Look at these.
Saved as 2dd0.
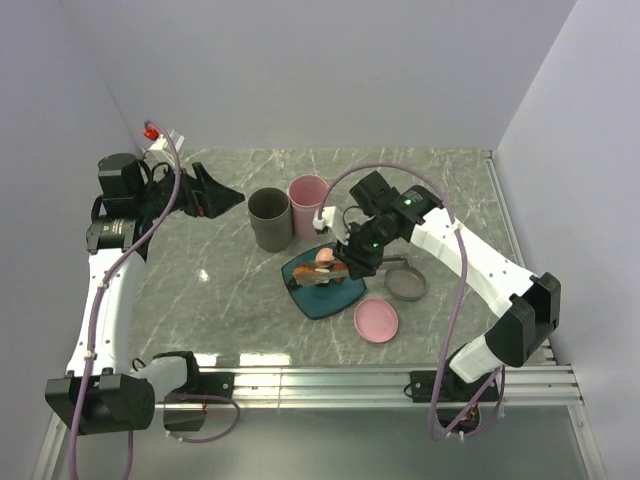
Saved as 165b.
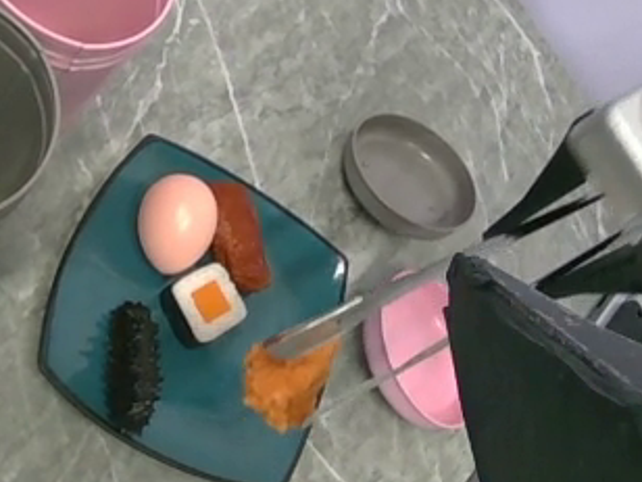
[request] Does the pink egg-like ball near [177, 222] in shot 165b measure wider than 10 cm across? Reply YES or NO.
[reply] NO.
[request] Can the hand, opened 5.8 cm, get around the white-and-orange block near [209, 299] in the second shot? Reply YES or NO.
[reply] YES.
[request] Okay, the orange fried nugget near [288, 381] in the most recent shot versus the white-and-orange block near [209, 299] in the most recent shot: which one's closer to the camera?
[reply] The orange fried nugget.
